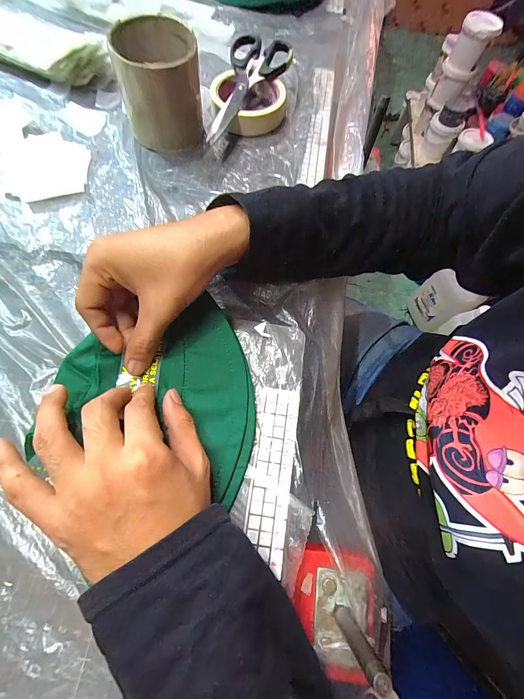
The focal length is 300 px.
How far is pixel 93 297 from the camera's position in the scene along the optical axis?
230 millimetres

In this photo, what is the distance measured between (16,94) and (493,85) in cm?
172.3

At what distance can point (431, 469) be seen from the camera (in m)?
0.268

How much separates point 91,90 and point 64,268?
27.8 cm

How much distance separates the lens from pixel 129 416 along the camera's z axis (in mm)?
202

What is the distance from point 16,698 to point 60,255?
346 mm

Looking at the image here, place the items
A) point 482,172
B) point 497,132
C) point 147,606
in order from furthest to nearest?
point 497,132
point 482,172
point 147,606

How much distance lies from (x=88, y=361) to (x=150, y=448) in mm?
118

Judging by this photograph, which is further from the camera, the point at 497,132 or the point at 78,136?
the point at 497,132

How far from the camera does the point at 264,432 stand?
25.6 cm

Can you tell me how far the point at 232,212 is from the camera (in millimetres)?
230

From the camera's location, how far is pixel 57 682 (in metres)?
0.190

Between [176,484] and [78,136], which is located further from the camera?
[78,136]

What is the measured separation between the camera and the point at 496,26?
1.066 meters

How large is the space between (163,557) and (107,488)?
0.050 metres

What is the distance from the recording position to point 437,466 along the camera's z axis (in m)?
0.263

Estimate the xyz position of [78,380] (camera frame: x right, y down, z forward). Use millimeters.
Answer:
(-151, 25, 246)

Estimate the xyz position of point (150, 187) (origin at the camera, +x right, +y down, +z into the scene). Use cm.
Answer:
(-12.7, -18.5, 34.5)

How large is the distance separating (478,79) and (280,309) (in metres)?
1.648

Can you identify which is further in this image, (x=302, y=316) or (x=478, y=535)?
(x=302, y=316)

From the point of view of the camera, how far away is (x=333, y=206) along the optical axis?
26.5 centimetres

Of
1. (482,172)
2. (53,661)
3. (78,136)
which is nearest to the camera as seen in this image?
(53,661)

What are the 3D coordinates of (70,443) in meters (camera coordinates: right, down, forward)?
(-0.116, 0.057, 0.180)
